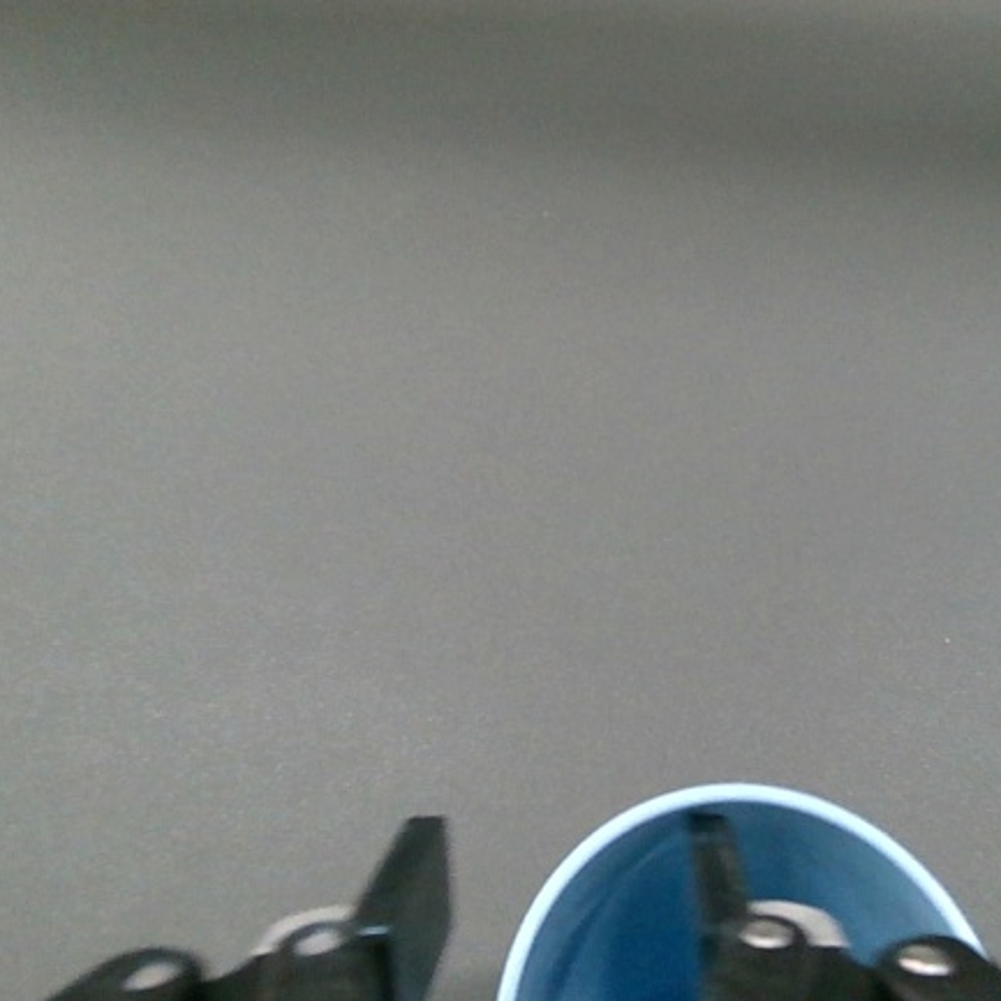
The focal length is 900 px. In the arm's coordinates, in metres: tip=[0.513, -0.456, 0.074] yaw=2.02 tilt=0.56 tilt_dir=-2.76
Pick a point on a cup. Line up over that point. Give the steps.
Cup: at (599, 988)
Where the gripper would land: (569, 909)
Gap right in the picture ≈ 0.006 m
Gap up in the picture ≈ -0.014 m
Picture right, in the arm's axes = (cos(yaw), sin(yaw)) = (cos(2.02), sin(2.02)) = (-0.434, 0.901)
Picture up, in the arm's axes = (-sin(yaw), cos(yaw)) = (-0.901, -0.434)
Move = gap right × picture right + gap up × picture up = 0.006 × (-0.434, 0.901) + (-0.014) × (-0.901, -0.434) = (0.010, 0.011) m
New position = tip + move = (0.513, -0.456) + (0.010, 0.011) = (0.523, -0.445) m
Length of the move = √(0.010² + 0.011²) = 0.015 m
Lined up to begin with (within 0.02 m)? 0.015 < 0.02, so yes
